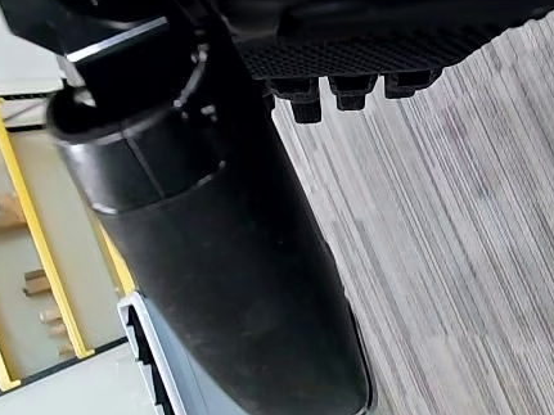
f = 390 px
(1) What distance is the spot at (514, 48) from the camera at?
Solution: Its depth is about 23.3 inches.
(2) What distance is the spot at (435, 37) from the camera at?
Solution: Its depth is about 2.8 inches.
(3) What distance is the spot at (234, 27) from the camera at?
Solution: Its depth is about 2.6 inches.
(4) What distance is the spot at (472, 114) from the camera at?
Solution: Its depth is about 26.6 inches.
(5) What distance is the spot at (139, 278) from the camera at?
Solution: Its depth is about 2.9 inches.
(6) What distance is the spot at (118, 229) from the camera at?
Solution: Its depth is about 2.6 inches.
